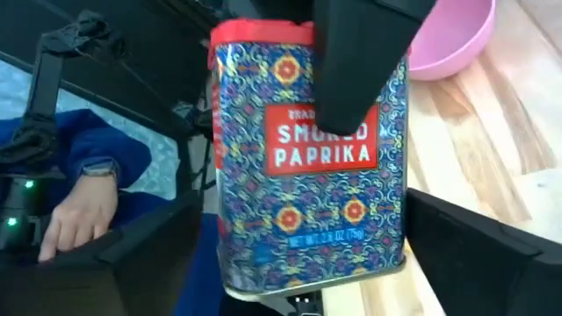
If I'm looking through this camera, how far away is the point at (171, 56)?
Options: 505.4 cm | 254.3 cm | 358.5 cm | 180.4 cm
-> 254.3 cm
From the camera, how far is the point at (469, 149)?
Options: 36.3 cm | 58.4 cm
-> 36.3 cm
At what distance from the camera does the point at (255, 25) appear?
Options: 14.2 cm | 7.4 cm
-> 7.4 cm
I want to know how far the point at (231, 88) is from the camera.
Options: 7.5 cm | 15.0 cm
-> 7.5 cm
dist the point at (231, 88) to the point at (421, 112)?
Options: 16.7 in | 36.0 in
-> 16.7 in
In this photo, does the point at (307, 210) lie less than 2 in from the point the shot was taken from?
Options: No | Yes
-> No
